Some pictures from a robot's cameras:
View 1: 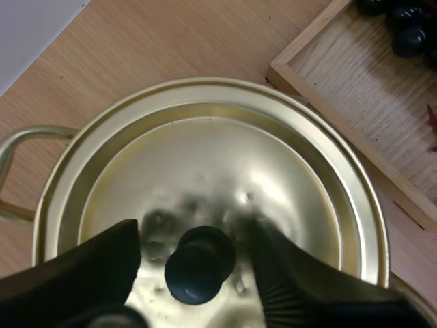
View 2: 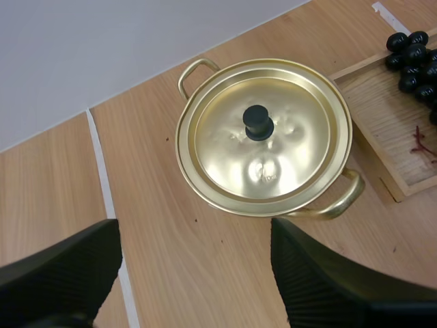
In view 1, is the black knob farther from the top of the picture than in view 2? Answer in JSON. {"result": "yes"}
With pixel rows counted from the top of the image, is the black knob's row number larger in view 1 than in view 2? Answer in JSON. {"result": "yes"}
